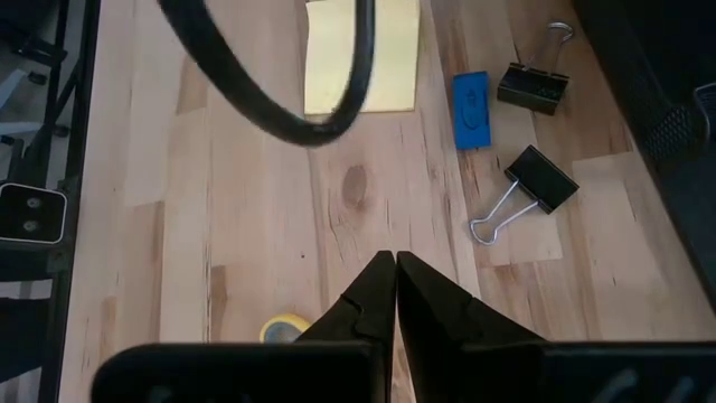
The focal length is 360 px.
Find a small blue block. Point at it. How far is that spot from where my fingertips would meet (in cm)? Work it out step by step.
Where the fingertips would meet: at (398, 264), depth ~ 10.9 cm
Small blue block: at (471, 115), depth ~ 20.9 cm
Forward = object depth - fingertip depth = 20.9 - 10.9 = 10.0 cm
Right of the fingertips ~ 5.2 cm
Down from the fingertips ~ -6.9 cm
Distance = sqrt(forward**2 + right**2 + down**2) = sqrt(10.0**2 + 5.2**2 + (-6.9)**2) = 13.2 cm
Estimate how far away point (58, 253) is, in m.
0.291
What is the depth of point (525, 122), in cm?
20.5
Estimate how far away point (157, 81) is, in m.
0.309
